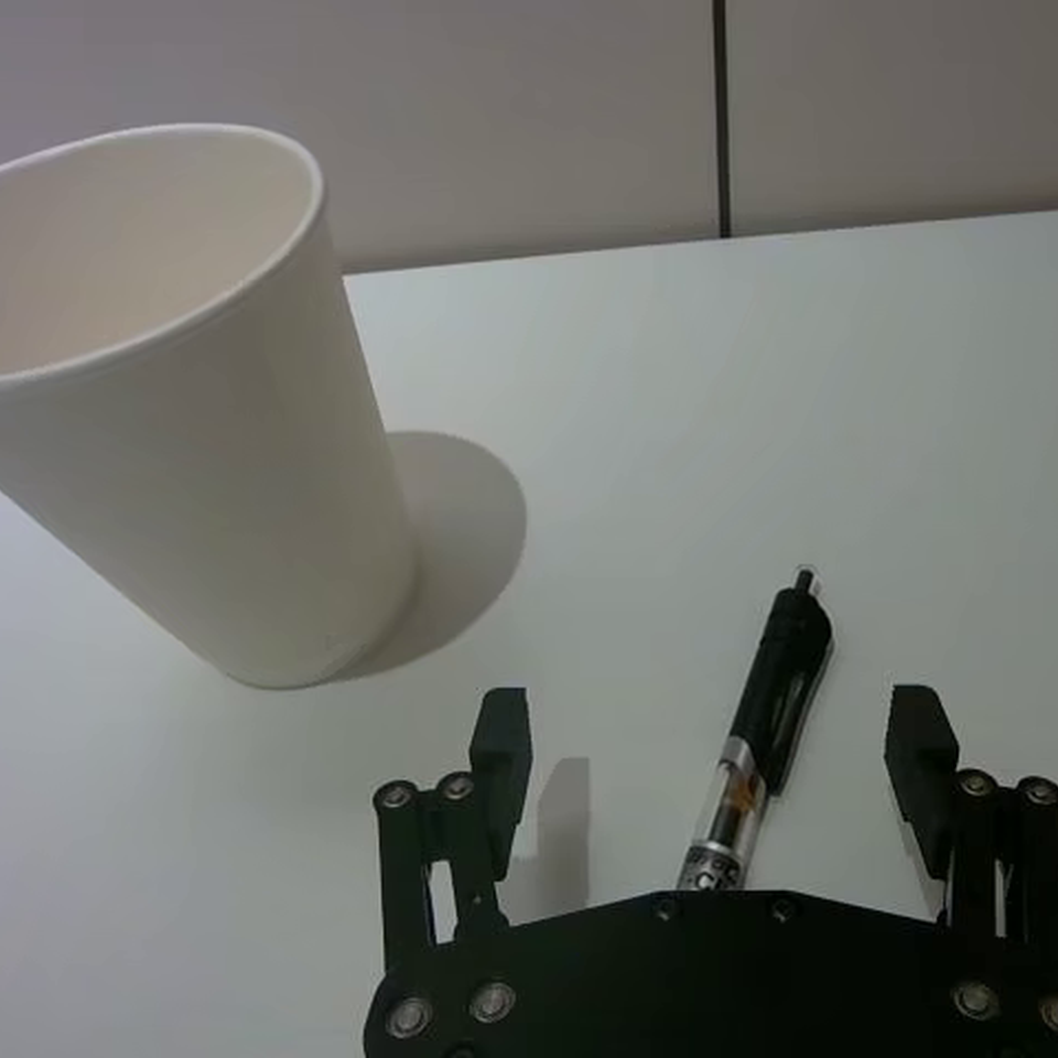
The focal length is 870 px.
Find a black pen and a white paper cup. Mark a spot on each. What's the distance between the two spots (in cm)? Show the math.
Black pen: pixel (768, 730), depth ≈ 19.6 cm
White paper cup: pixel (168, 397), depth ≈ 14.6 cm
Offset across the image ≈ 12.8 cm
Depth offset = 19.6 - 14.6 = 5.0 cm
Straight-line distance = √(offset across the image² + depth offset²) = √(12.8² + 5.0²) = 13.7 cm
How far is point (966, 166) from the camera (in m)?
0.335
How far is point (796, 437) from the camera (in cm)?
27.1
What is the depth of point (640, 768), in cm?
20.4
